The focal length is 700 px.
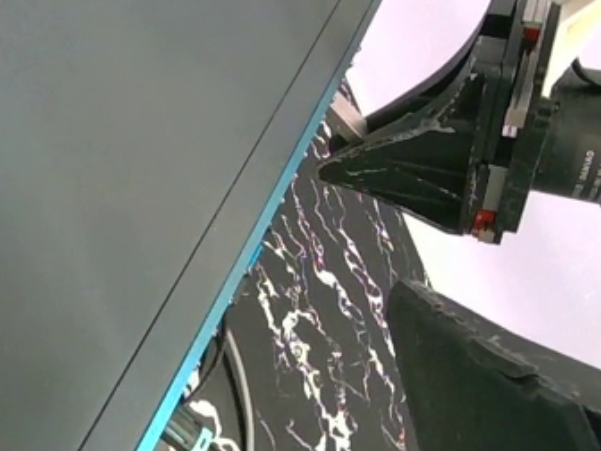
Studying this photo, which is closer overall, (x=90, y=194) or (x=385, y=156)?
(x=90, y=194)

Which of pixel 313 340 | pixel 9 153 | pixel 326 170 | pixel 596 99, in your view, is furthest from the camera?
pixel 313 340

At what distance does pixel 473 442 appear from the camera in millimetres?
112

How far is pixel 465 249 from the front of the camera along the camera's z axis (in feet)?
3.094

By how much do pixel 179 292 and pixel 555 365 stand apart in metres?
0.147

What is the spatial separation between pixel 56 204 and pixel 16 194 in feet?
0.042

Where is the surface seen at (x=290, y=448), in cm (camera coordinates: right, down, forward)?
(-1.1, 20.8, 66.1)

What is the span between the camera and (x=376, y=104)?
93.2cm

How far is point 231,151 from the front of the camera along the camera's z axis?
0.862 feet

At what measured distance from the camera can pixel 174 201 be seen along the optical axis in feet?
0.779

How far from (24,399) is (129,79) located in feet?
0.377

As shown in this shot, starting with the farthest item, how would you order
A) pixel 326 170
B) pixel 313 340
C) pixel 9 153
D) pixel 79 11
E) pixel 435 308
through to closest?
pixel 313 340 > pixel 326 170 > pixel 79 11 > pixel 9 153 > pixel 435 308

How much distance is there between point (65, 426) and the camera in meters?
0.190

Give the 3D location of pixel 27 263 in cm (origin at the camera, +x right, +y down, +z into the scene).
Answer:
(-7.9, 1.1, 19.5)

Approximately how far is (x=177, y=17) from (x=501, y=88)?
5.26 inches

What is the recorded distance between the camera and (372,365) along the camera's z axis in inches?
30.58

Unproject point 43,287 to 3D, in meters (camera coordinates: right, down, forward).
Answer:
(-0.075, 0.018, 0.196)

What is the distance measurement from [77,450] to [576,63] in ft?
0.813

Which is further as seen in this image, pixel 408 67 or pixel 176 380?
pixel 408 67

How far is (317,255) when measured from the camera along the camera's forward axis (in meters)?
0.767

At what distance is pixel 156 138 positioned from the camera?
24.0 cm

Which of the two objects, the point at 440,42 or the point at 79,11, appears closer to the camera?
the point at 79,11

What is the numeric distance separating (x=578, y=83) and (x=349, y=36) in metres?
0.101
